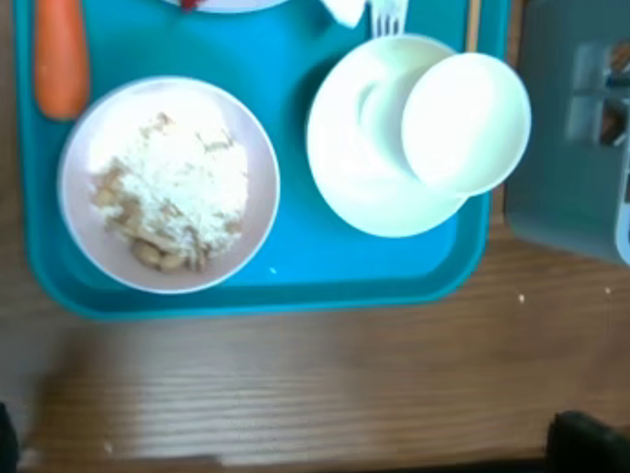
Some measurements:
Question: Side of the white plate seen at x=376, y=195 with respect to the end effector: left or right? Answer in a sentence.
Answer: For alignment with the white plate seen at x=376, y=195, the direction of travel is right.

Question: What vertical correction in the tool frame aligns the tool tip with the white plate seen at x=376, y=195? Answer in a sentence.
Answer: In the gripper frame, the vertical correction needed to align with the white plate seen at x=376, y=195 is 8 centimetres down.

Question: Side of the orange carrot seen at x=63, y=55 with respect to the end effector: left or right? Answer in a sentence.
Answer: For alignment with the orange carrot seen at x=63, y=55, the direction of travel is left.

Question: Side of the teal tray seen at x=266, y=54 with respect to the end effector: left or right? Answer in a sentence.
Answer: For alignment with the teal tray seen at x=266, y=54, the direction of travel is left.

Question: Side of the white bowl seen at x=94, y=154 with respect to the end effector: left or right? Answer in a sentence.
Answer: For alignment with the white bowl seen at x=94, y=154, the direction of travel is left.

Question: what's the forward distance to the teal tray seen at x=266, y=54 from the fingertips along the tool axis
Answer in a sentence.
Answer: Counting only the direction the gripper points, the teal tray seen at x=266, y=54 is ahead of the jaw tips by 31 centimetres.

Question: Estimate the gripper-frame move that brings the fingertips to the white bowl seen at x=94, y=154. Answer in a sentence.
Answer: The hand-frame displacement from the fingertips to the white bowl seen at x=94, y=154 is 11 centimetres left, 5 centimetres down and 26 centimetres forward.

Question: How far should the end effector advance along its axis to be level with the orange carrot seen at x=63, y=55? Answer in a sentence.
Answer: Counting only the direction the gripper points, the orange carrot seen at x=63, y=55 is ahead of the jaw tips by 25 centimetres.

